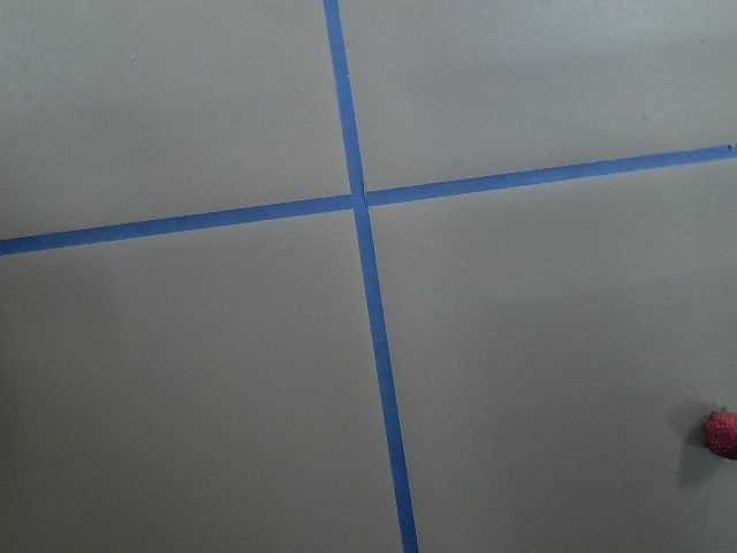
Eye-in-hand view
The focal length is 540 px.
- Please compute the straight-line distance between the surface at column 37, row 68 and the surface at column 342, row 43. Report lengths in inches.
- 7.8 inches
- Judge whether the surface at column 37, row 68 lies more than 20 inches away from the camera. Yes or no?
- no
- How far from the camera would you say the surface at column 342, row 28 is? Report lengths in inches.
- 14.1 inches
- What is the depth value of the surface at column 479, row 456? Report lengths in inches.
- 13.8 inches
